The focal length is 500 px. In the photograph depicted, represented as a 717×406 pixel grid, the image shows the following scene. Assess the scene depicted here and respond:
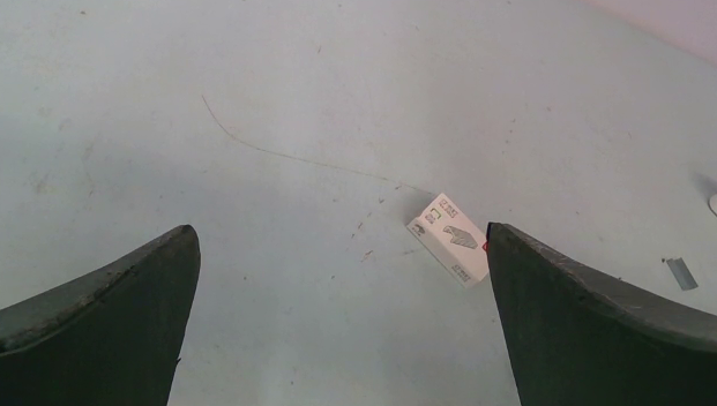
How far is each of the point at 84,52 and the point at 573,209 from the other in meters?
0.366

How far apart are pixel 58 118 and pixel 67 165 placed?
31 mm

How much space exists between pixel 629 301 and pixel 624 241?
35.8cm

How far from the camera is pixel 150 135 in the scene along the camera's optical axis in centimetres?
27.8

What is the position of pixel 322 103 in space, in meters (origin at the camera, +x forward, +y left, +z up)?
(0.346, 0.025, 0.071)

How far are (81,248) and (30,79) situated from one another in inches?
4.25

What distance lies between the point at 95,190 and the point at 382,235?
163 millimetres

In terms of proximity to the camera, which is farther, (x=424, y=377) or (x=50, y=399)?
(x=424, y=377)

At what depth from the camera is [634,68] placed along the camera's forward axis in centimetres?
59.0

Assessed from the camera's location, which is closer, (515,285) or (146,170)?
(515,285)

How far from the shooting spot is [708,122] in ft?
1.945

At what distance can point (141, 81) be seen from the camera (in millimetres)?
293

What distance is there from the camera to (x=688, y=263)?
0.428 meters

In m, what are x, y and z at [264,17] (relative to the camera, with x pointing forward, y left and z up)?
(0.368, 0.071, 0.141)

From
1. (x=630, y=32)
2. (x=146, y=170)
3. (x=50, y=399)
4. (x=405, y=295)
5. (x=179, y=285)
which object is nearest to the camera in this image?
(x=50, y=399)

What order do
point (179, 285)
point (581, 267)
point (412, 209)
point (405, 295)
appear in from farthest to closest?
1. point (412, 209)
2. point (405, 295)
3. point (179, 285)
4. point (581, 267)

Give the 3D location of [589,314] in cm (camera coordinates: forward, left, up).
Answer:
(9.0, -4.1, -2.0)

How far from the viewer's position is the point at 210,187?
27.6 centimetres

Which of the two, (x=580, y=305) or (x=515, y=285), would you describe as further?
(x=515, y=285)

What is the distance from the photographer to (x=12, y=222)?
225mm

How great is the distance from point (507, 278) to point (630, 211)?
1.170ft

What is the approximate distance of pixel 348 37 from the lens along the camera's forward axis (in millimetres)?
396

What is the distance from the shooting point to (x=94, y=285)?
0.096 metres
